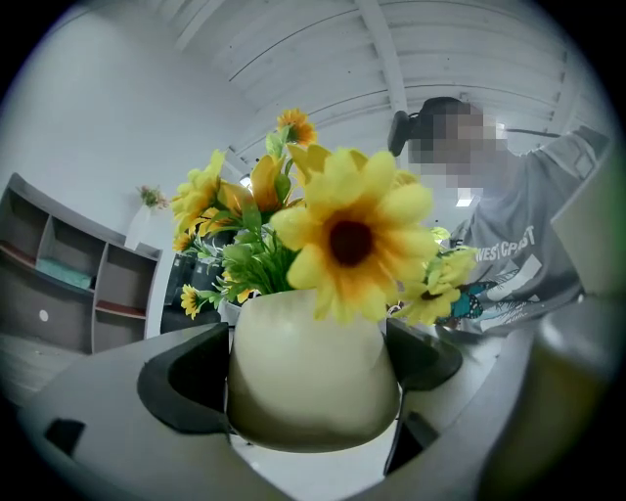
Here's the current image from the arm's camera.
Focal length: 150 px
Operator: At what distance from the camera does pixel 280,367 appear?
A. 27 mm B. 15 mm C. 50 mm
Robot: C
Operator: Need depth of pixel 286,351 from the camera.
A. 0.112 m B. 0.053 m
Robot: B
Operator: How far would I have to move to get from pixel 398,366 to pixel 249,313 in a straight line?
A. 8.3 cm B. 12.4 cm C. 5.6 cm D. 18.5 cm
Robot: A
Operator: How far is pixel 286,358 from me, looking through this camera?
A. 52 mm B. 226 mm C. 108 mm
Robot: A
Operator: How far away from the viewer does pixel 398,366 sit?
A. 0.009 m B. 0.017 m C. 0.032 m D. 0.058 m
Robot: D
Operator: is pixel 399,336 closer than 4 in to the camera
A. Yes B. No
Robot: A
